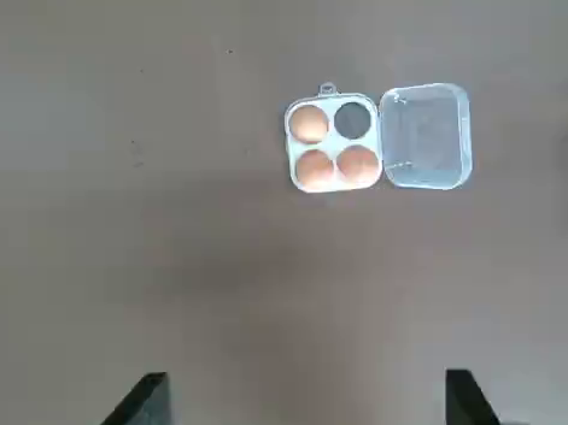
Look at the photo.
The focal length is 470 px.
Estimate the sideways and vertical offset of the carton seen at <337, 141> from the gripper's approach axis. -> Right by 0.2 in, then up by 3.5 in.
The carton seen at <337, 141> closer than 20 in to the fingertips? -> Yes.
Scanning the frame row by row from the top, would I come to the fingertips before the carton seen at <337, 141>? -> No.
